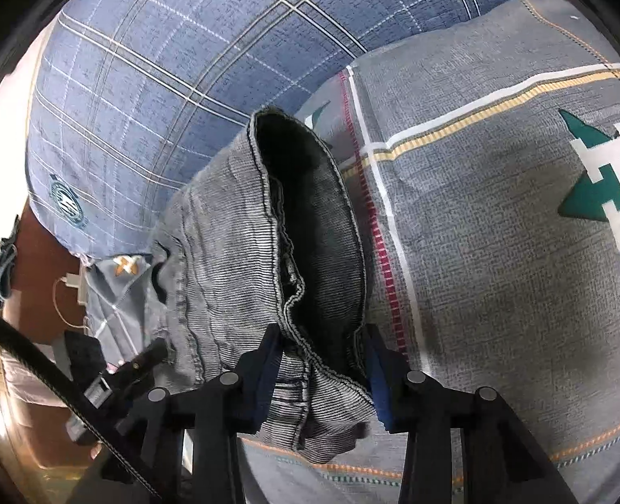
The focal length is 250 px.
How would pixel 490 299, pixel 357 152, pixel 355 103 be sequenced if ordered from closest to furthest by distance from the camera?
pixel 490 299, pixel 357 152, pixel 355 103

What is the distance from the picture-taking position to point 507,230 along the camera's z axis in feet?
0.296

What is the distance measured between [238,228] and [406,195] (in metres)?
0.093

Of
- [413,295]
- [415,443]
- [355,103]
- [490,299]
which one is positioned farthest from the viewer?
[355,103]

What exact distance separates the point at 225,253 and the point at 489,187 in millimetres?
147

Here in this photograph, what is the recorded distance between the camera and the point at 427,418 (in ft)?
0.177

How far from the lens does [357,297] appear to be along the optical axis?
5.02 inches

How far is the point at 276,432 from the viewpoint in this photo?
0.106 m

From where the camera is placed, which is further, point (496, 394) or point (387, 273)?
point (387, 273)

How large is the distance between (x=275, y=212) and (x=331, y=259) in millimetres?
40

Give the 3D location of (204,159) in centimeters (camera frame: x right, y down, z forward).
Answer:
(-15.1, -13.4, 31.8)

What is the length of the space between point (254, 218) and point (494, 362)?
0.444 feet

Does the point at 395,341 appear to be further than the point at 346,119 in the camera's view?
No

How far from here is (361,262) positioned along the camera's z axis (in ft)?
0.427

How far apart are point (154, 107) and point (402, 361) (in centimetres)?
36.4

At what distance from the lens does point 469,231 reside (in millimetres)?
103

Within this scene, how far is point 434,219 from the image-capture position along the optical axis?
11.6 cm

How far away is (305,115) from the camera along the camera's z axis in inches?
9.14

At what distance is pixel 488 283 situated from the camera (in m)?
0.093

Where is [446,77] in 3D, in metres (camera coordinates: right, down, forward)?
(0.092, -0.123, 0.121)

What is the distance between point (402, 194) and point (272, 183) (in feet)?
0.231

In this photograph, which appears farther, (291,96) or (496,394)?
(291,96)

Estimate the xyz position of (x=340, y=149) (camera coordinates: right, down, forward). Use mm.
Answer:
(22, -76, 173)
